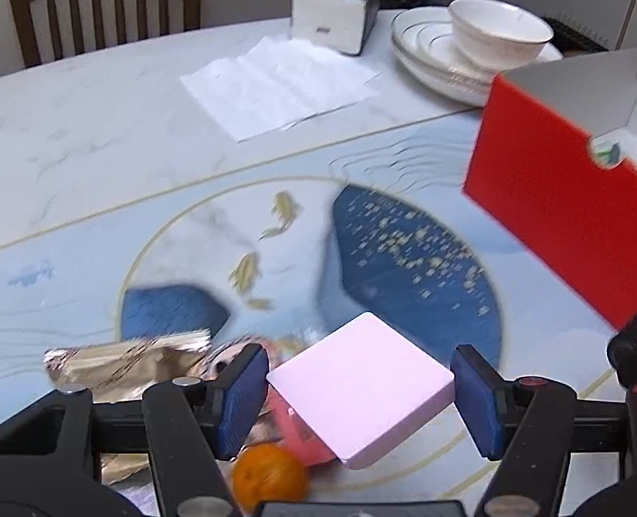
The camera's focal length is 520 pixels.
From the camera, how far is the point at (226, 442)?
It's 10.4 centimetres away.
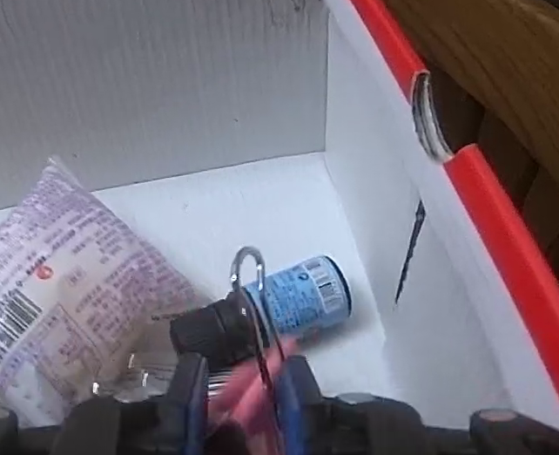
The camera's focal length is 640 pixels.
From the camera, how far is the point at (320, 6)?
It's 23.7 centimetres away.
